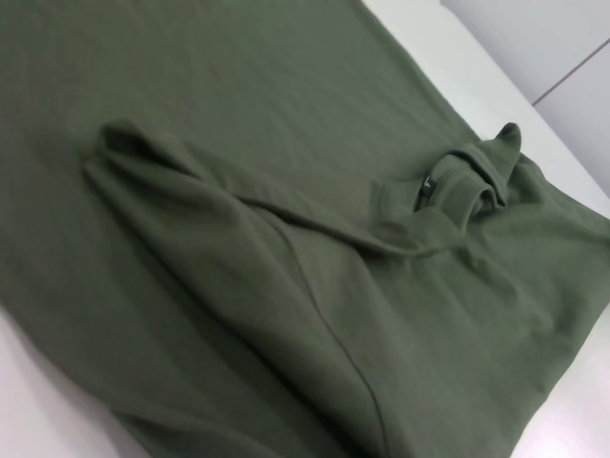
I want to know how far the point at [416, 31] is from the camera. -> 72.6 centimetres
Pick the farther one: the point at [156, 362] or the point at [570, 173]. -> the point at [570, 173]
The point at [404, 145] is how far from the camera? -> 49.3 centimetres
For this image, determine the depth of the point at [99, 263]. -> 23.5 centimetres
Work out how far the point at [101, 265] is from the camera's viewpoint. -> 23.5 centimetres
